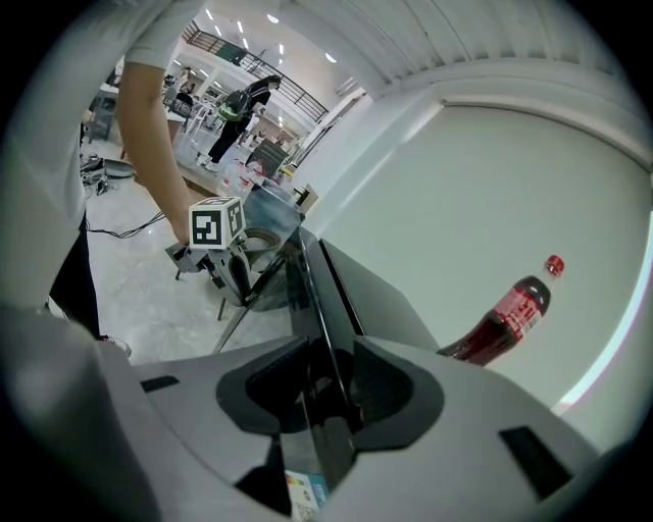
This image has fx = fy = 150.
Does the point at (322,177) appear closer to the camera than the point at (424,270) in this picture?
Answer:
No.
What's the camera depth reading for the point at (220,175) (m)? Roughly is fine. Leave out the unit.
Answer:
2.0
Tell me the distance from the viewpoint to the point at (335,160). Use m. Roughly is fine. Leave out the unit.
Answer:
1.5
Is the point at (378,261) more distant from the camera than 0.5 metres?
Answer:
Yes.
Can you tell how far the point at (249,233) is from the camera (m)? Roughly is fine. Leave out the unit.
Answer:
1.2
